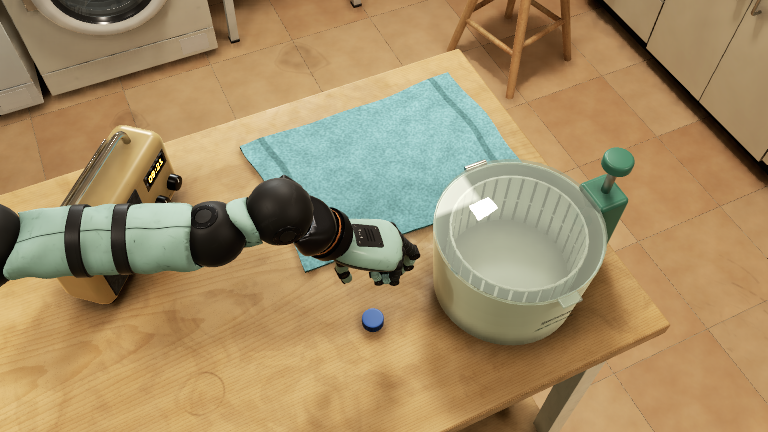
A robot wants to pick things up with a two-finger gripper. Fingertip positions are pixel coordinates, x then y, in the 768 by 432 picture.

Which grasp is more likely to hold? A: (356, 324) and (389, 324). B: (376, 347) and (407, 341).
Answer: A

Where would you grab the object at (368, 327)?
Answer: [[355, 321], [390, 321]]

